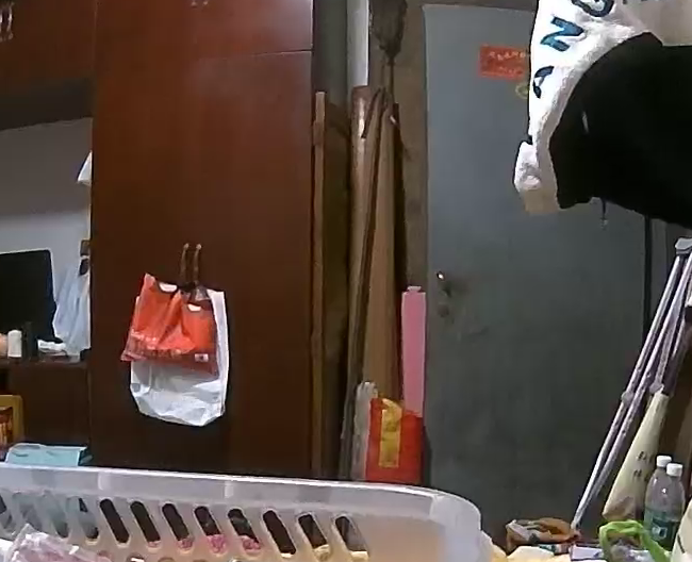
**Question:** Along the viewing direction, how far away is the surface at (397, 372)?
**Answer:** roughly 9.1 ft

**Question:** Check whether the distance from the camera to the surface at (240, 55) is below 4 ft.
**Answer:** no

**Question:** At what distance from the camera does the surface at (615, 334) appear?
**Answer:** roughly 8.6 ft

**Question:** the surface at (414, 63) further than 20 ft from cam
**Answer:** no

